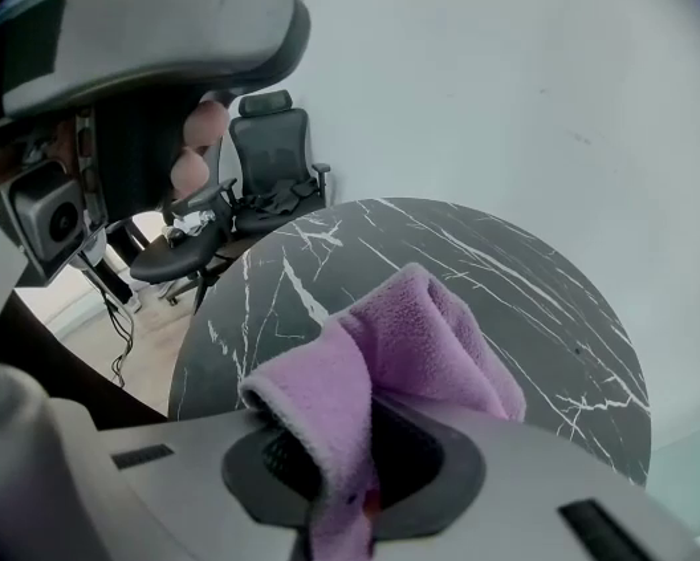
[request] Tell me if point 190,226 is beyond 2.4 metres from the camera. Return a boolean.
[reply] False
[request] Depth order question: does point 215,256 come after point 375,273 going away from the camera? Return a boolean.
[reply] True
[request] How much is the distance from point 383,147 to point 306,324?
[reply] 0.850 metres
